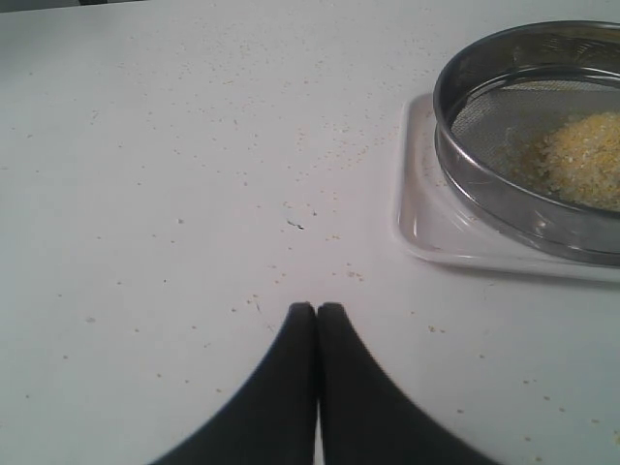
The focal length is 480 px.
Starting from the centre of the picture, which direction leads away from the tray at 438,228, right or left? left
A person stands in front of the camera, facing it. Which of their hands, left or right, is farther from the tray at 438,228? right
